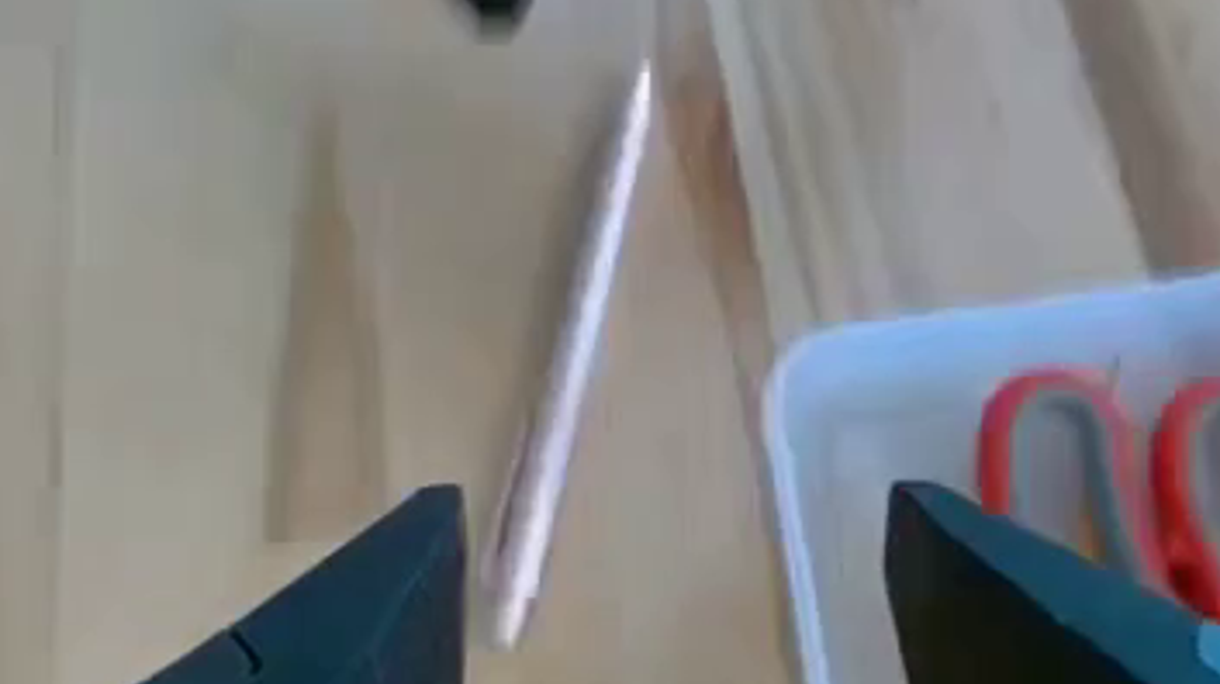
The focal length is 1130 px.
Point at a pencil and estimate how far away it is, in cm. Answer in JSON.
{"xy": [568, 371], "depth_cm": 27.3}
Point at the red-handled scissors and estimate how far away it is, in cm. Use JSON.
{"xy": [1162, 492], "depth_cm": 22.6}
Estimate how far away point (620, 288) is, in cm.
28.0
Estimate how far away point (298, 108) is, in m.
0.310
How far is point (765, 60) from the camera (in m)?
0.298
